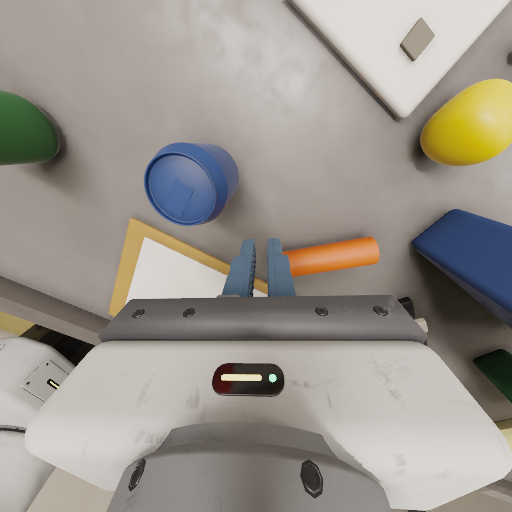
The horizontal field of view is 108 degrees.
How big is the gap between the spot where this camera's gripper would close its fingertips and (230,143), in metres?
0.123

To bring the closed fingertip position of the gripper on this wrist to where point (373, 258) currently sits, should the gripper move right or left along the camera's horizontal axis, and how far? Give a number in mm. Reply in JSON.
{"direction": "right", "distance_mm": 135}

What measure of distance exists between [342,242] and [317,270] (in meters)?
0.047

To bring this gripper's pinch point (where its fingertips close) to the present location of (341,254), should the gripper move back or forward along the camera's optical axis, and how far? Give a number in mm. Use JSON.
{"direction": "forward", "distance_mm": 60}

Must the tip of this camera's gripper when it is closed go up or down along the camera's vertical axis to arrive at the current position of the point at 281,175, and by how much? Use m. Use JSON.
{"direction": "up", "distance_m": 0.085}

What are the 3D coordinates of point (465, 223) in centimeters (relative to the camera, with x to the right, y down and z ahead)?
(22.3, -3.5, 19.8)

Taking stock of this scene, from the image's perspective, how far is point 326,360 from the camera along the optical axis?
52 mm

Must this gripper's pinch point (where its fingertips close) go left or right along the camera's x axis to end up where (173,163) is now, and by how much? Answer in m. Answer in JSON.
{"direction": "left", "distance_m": 0.059}

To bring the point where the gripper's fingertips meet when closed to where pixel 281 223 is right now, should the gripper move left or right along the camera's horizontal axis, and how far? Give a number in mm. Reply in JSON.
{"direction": "right", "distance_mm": 28}

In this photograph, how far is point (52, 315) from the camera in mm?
310

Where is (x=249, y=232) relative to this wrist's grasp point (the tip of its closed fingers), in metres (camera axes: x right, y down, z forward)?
(-0.014, -0.025, 0.086)

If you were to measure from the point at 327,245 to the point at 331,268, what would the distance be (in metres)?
0.029

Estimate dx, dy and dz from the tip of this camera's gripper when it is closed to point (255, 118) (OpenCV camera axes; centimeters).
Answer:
(-0.6, -13.2, 2.3)

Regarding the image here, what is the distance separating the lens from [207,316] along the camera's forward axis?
70 mm

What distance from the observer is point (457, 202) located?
0.718ft

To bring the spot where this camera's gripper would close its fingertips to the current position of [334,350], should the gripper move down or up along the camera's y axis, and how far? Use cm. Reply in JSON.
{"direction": "down", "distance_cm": 3.4}

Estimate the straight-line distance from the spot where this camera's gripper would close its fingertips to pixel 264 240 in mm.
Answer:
93

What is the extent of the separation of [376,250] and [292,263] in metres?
0.098

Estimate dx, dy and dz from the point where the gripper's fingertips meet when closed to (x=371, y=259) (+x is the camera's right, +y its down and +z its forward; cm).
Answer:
(13.3, 1.1, 5.8)

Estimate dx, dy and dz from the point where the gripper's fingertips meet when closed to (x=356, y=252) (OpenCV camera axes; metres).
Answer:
(0.114, 0.002, 0.058)
